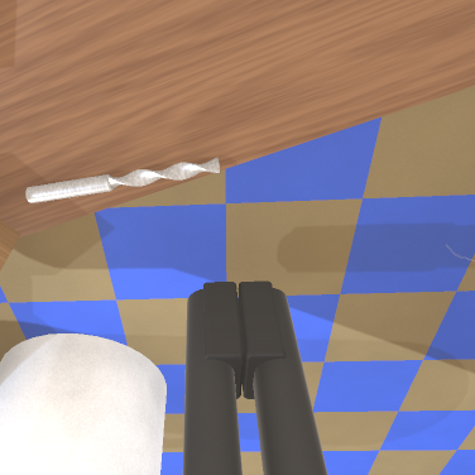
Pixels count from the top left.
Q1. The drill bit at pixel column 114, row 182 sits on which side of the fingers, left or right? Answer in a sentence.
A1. Relative to my fingers, the drill bit at pixel column 114, row 182 is on my left.

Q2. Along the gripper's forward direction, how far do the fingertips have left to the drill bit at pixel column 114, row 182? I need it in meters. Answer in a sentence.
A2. The approach depth from the fingertips to the drill bit at pixel column 114, row 182 is about 0.020 m.

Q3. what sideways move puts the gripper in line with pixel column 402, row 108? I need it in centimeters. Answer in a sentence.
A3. Taken left-right from the claw, pixel column 402, row 108 is located 4.4 cm right.

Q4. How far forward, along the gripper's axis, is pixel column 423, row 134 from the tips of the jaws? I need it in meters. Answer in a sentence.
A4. The approach-axis offset between the TCP and pixel column 423, row 134 is 0.024 m.

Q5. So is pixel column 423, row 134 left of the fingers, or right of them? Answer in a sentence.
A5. In this image, pixel column 423, row 134 sits on the gripper's right.

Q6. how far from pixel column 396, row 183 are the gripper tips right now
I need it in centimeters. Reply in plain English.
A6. Straight-line range from the fingertips to pixel column 396, row 183: 6.3 cm.

